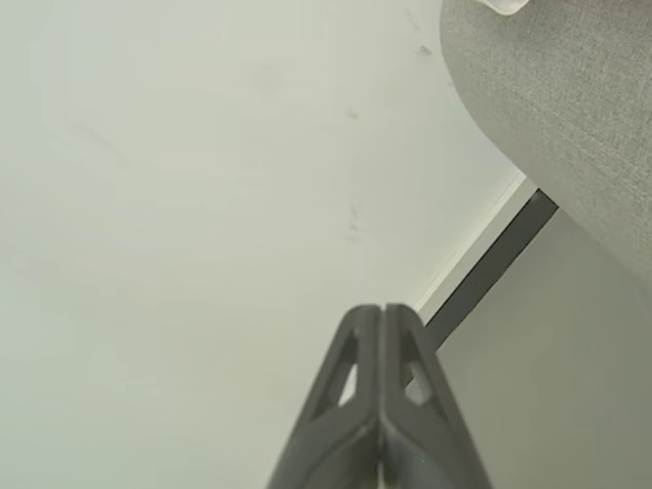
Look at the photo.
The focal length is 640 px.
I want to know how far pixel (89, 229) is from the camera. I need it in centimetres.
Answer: 68.5
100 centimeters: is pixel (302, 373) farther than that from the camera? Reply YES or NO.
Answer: NO
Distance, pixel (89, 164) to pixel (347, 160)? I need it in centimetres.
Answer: 25.2
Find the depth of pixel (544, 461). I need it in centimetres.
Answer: 60.7
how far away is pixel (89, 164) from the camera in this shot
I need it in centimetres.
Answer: 65.1
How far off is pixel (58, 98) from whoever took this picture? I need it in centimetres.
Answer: 61.9
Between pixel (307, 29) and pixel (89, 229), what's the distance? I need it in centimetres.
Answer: 30.1
